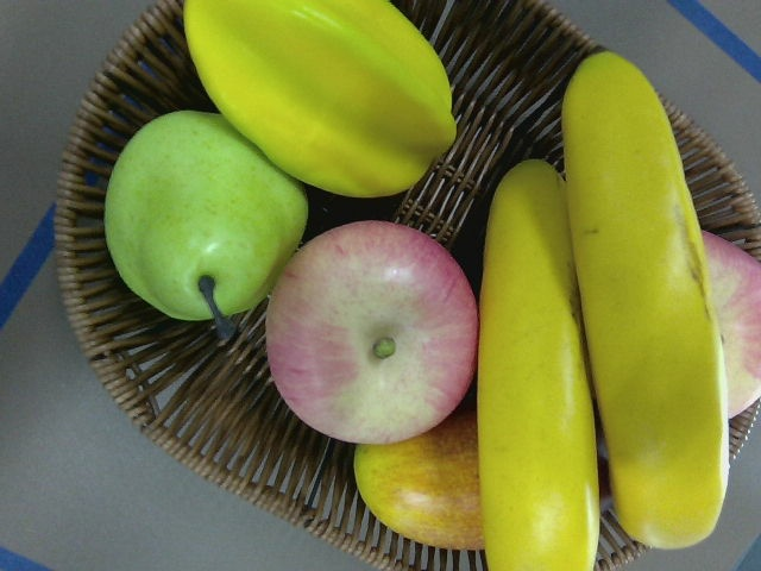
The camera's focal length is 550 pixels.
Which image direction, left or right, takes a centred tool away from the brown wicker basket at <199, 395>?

right

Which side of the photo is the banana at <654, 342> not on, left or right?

left

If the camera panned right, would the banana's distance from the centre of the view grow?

no

